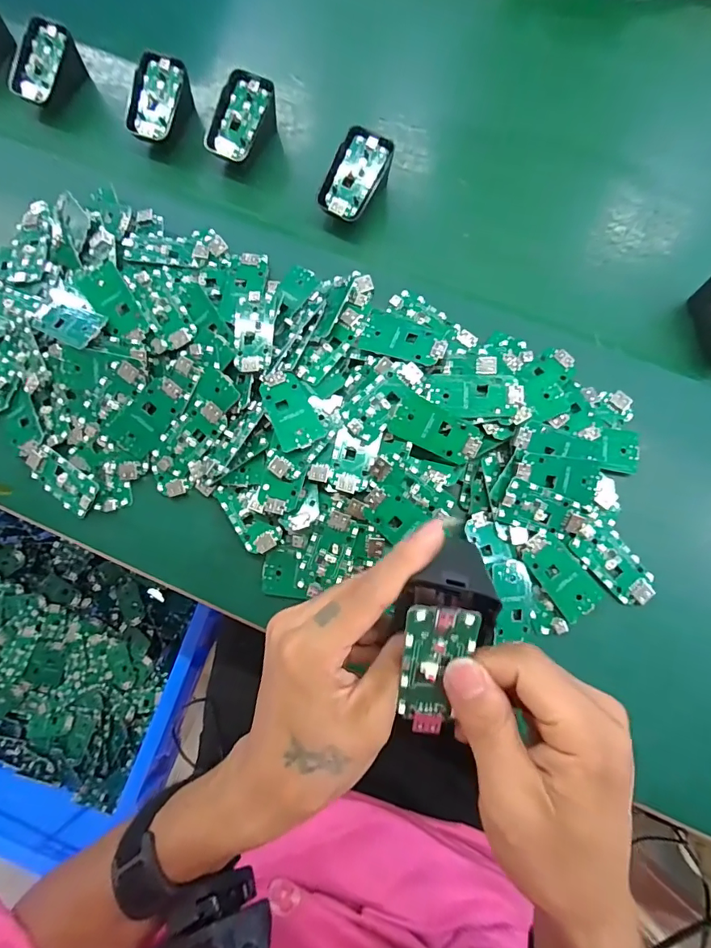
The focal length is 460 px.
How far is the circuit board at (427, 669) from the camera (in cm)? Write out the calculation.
Edges: (445, 606), (431, 734)
True size ≈ 5.8 cm
Size in the image = √((445 - 431)² + (734 - 606)²) = 129 px
Depth = focal length · true size / size in the image = 460 · 5.8 / 129 = 20.7 cm
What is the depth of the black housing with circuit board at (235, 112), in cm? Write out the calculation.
Edges: (260, 76), (229, 163)
True size ≈ 8.2 cm
Size in the image = √((260 - 229)² + (163 - 76)²) = 92 px
Depth = focal length · true size / size in the image = 460 · 8.2 / 92 = 41.0 cm
